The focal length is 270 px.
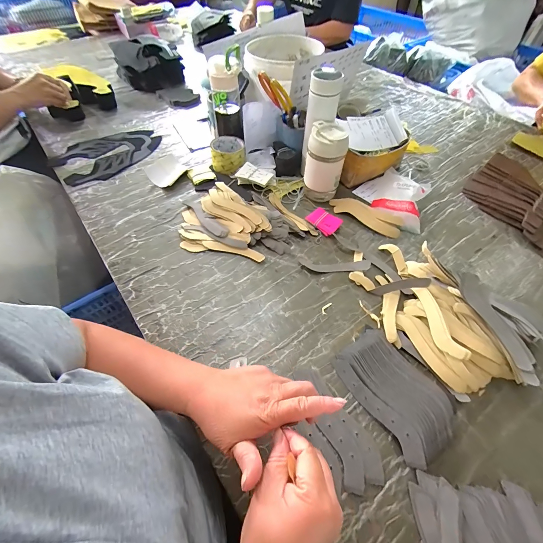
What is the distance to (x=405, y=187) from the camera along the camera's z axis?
2.061 feet

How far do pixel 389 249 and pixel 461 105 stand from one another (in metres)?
0.745

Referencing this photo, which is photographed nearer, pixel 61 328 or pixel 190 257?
pixel 61 328

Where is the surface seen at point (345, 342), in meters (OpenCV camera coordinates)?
(0.122, 0.117, 0.453)

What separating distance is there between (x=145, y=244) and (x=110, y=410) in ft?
1.310

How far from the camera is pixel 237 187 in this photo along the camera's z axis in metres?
0.683

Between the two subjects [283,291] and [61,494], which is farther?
[283,291]

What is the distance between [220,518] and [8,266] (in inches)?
30.26

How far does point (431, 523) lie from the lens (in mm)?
315

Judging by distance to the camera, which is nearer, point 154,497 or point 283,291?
point 154,497

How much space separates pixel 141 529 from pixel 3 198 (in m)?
0.788

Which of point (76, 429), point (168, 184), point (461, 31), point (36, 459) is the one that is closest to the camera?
point (36, 459)

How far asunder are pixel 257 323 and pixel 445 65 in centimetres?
167.6

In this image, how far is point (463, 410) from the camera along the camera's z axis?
1.289 feet

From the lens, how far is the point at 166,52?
102.7cm

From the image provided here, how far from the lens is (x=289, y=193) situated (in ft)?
2.202

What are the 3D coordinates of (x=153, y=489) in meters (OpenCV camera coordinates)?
(-0.102, 0.189, 0.238)

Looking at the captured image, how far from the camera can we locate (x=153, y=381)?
308 millimetres

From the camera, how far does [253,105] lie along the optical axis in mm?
646

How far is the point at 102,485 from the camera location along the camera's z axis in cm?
20.6

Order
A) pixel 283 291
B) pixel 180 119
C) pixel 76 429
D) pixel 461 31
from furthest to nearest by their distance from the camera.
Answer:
pixel 461 31, pixel 180 119, pixel 283 291, pixel 76 429

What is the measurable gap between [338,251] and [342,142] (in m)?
0.216

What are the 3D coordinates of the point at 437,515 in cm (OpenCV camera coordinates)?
(19.2, 28.3, 31.8)
